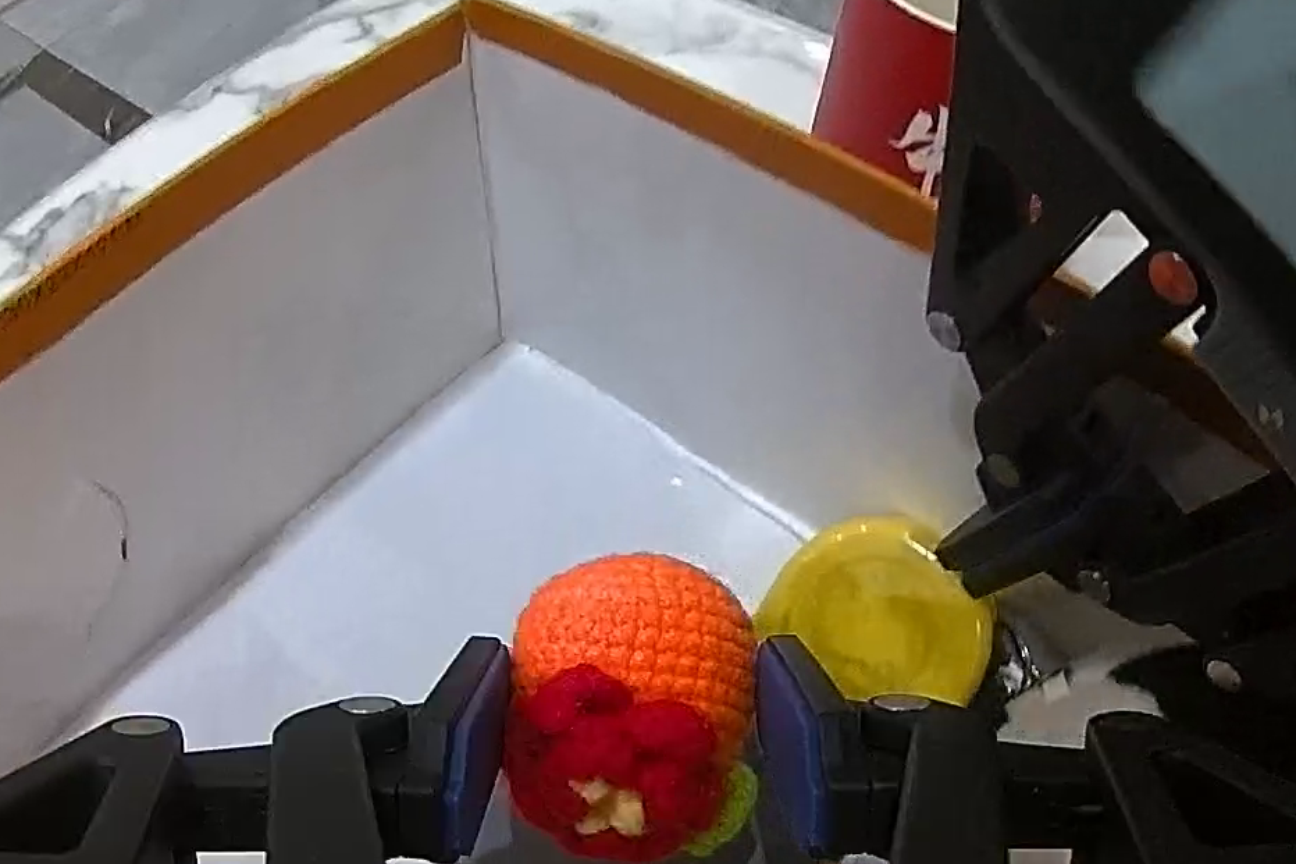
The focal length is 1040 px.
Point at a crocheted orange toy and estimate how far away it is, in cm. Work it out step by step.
Position in the image: (637, 654)
Edges: (625, 555), (631, 863)
Span in the image = √((631 − 625)² + (863 − 555)²) = 308 px
Physical span ≈ 4.4 cm
Distance from the camera = focal length × physical span / span in the image = 1040 × 4.4 / 308 = 14.9 cm
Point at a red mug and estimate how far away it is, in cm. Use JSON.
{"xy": [885, 102], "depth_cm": 27.3}
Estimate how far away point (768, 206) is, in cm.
19.5
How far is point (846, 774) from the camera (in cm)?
9.9
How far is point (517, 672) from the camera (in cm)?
14.1
